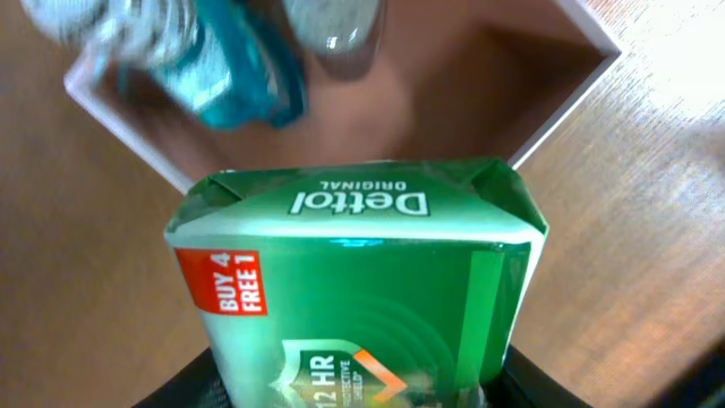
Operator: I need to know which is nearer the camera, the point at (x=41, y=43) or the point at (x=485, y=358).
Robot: The point at (x=485, y=358).
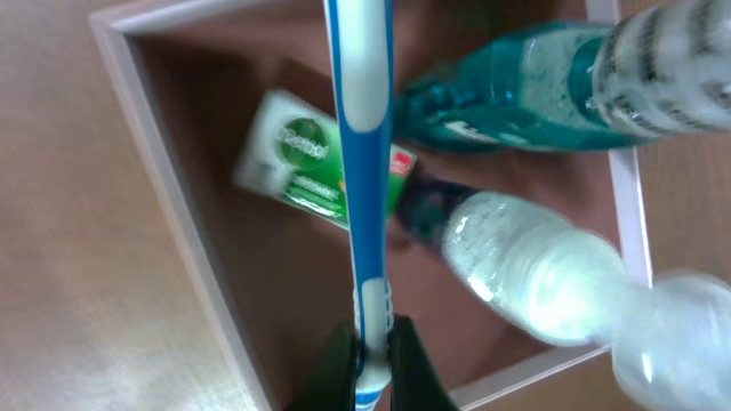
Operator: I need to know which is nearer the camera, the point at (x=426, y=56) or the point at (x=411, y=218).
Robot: The point at (x=411, y=218).
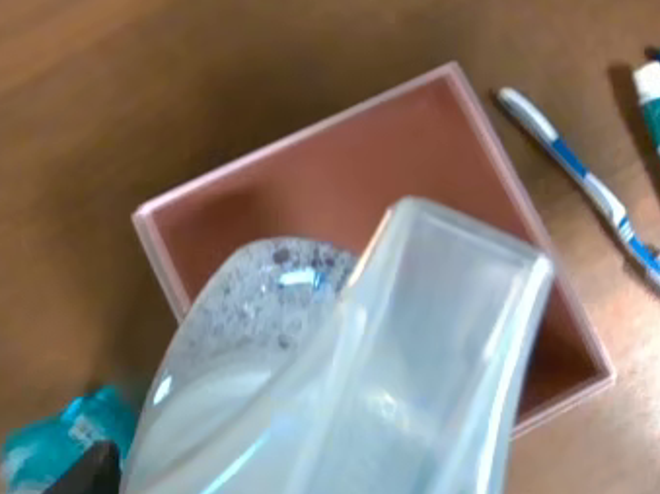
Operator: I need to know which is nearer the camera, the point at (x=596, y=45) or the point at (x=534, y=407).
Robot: The point at (x=534, y=407).
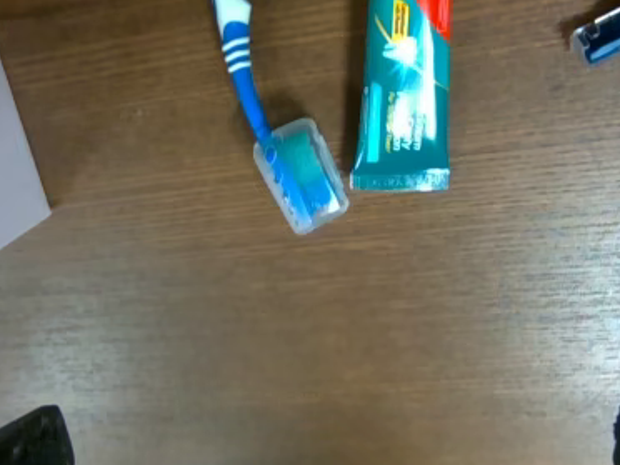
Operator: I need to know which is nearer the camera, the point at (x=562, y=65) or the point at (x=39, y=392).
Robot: The point at (x=562, y=65).
